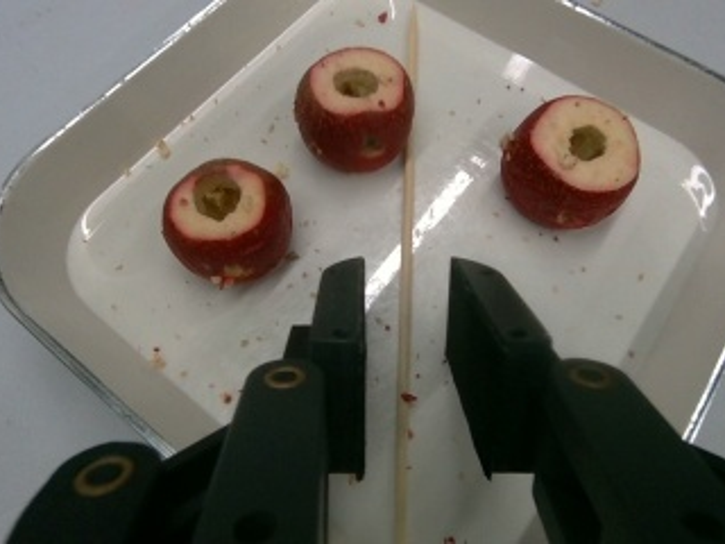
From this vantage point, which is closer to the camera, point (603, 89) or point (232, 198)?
point (232, 198)

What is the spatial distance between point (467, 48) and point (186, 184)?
9.6cm

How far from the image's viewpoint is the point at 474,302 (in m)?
0.082

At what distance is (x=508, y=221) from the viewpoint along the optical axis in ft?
0.418

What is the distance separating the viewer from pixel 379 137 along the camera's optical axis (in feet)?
0.391

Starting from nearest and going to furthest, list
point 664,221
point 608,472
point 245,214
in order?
point 608,472 → point 245,214 → point 664,221

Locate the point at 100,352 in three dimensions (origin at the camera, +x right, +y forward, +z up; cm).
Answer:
(-5.7, 10.6, -1.7)

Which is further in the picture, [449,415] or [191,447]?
[449,415]

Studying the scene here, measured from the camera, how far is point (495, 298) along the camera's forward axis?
3.19 inches

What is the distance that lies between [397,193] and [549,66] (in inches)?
2.52

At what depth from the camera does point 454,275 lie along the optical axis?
9.4cm

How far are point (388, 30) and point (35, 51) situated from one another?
11.1 cm

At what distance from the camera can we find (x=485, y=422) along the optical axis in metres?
0.076

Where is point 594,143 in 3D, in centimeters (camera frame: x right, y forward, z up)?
(5.5, 11.8, 3.1)

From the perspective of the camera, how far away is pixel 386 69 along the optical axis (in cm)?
12.1

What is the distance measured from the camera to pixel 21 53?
15.1 cm

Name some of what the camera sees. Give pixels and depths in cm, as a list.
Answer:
- thin wooden skewer (408,227): 12.6 cm
- white tray (46,205): 11.8 cm

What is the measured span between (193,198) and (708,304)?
0.391ft
